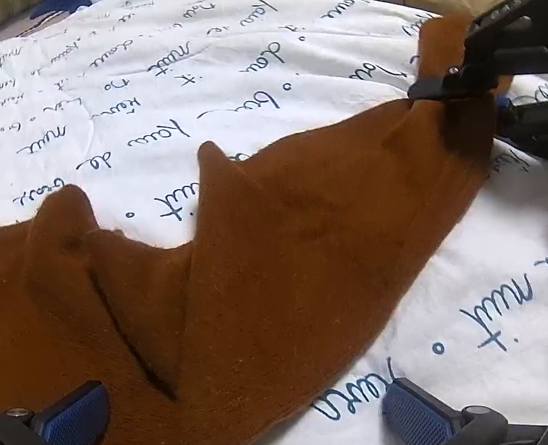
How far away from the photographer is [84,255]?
171 millimetres

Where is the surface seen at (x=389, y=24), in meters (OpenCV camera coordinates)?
(0.098, -0.170, 0.331)

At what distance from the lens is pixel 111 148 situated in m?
0.263

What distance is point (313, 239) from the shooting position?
0.577 feet

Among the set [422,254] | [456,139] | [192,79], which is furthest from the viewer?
[192,79]

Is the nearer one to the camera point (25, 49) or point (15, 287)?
point (15, 287)

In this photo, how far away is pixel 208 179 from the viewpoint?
18.2 centimetres

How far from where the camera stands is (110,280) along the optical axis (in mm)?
159

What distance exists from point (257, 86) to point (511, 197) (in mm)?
180

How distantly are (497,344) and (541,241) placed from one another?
0.061 metres

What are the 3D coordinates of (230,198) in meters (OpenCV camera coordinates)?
(-0.017, -0.010, 0.175)

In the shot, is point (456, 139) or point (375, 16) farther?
point (375, 16)

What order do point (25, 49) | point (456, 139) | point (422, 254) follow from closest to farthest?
point (422, 254), point (456, 139), point (25, 49)

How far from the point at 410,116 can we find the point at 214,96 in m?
0.136

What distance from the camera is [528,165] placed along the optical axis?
20.4 cm

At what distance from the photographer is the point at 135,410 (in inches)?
5.21

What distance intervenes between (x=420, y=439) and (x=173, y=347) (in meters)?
0.087

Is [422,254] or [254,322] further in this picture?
[422,254]

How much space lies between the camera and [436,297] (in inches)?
6.18

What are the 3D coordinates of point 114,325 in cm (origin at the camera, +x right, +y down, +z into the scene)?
(-6.1, 3.8, 15.3)

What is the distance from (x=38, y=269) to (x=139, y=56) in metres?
0.274

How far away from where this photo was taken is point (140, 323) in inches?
5.87

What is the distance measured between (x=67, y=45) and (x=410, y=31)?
14.86 inches
